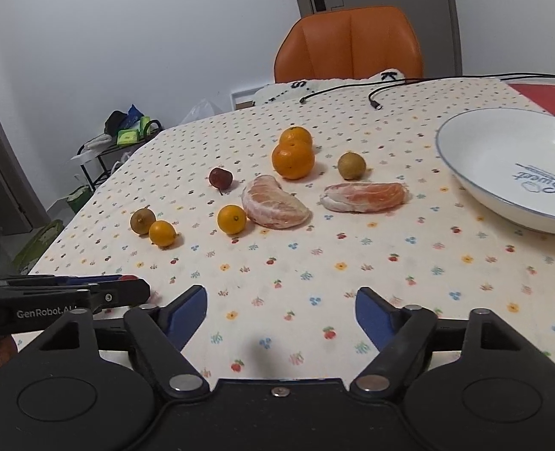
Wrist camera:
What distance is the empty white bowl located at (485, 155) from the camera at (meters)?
0.268
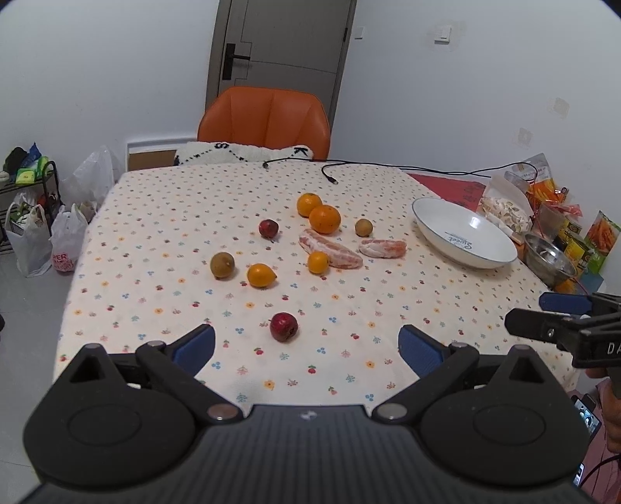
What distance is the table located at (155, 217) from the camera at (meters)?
0.377
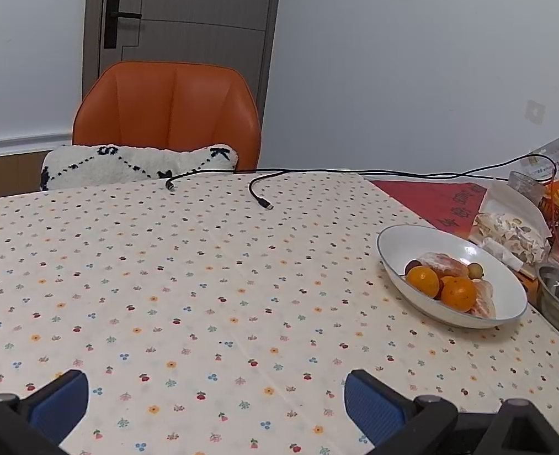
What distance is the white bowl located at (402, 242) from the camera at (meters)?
0.532
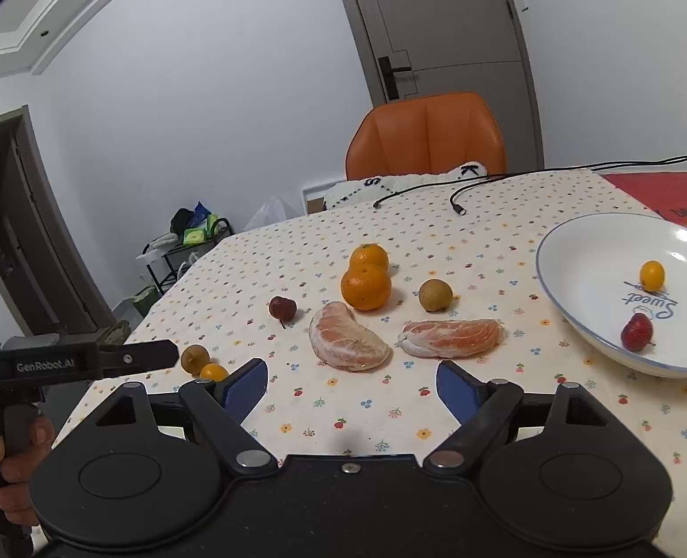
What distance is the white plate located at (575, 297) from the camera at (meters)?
0.211
